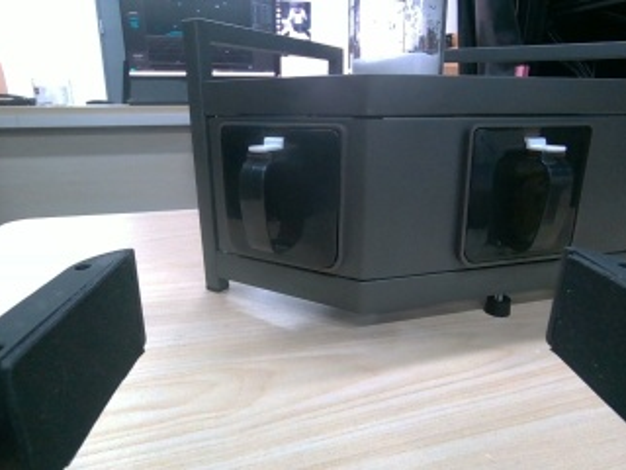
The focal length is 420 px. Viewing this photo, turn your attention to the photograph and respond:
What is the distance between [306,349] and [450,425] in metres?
0.051

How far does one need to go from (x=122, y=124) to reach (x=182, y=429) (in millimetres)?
1521

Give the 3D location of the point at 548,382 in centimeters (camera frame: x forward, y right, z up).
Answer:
(12.9, 7.1, -4.4)

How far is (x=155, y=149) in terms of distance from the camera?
1.487m

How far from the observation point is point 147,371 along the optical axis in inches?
4.99

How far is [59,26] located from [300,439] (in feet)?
14.250

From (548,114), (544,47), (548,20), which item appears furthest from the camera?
(548,20)

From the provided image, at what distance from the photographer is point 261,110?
0.148 meters

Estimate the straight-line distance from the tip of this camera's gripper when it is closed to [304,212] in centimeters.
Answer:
3.9

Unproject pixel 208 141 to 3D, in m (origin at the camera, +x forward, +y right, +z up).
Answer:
(0.162, -0.040, 0.036)

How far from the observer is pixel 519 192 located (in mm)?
153

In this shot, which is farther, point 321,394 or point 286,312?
point 286,312

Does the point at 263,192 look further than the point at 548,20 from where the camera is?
No

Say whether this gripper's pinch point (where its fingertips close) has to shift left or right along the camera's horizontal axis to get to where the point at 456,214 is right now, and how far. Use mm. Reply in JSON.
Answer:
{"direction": "right", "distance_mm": 44}

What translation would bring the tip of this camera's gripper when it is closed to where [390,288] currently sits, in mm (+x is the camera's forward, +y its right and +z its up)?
(38, 20, -12)

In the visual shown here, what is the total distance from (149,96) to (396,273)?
79.01 inches

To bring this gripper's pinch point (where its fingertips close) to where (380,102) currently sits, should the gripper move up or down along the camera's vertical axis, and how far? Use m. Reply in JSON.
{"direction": "up", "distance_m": 0.047}

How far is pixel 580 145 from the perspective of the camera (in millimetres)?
164

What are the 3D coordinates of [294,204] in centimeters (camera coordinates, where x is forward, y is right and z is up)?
(14.6, -0.6, 1.0)

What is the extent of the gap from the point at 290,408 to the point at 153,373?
4.4cm

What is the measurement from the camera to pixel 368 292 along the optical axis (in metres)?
0.147

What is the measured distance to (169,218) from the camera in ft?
0.970

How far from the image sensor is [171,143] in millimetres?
1496

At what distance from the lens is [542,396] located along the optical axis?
122 mm

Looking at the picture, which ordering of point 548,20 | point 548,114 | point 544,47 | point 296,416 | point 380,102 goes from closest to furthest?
point 296,416
point 380,102
point 548,114
point 544,47
point 548,20

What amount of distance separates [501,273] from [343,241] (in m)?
0.070

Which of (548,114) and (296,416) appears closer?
(296,416)
